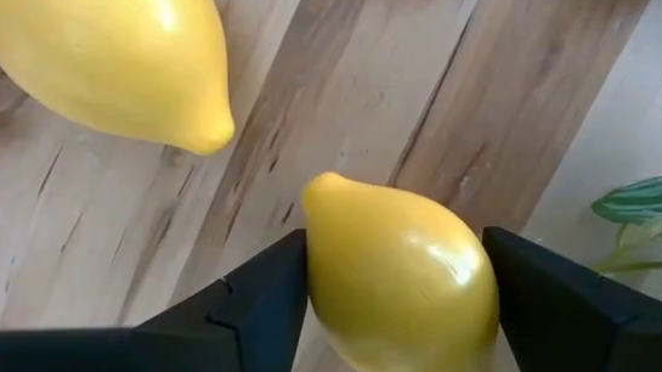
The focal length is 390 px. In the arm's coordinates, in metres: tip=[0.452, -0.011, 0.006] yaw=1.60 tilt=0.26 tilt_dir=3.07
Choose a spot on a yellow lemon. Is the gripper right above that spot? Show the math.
Yellow lemon: pixel (401, 283)
Going straight down, the gripper lands at: (404, 240)
Offset right in the picture ≈ -0.004 m
Offset up in the picture ≈ -0.001 m
Picture right, in the arm's axes = (cos(yaw), sin(yaw)) = (cos(1.60), sin(1.60)) = (-0.029, 1.000)
Picture up, in the arm's axes = (-sin(yaw), cos(yaw)) = (-1.000, -0.029)
Move = offset right * picture right + offset up * picture up = -0.004 * (-0.029, 1.000) + (-0.001) * (-1.000, -0.029) = (0.001, -0.004) m
Target = tip + move = (0.452, -0.011) + (0.001, -0.004) = (0.453, -0.015) m
Distance to move = sqrt(0.001^2 + (-0.004)^2) = 0.004 m
Lined up (within 0.02 m)? 0.004 < 0.02, so yes
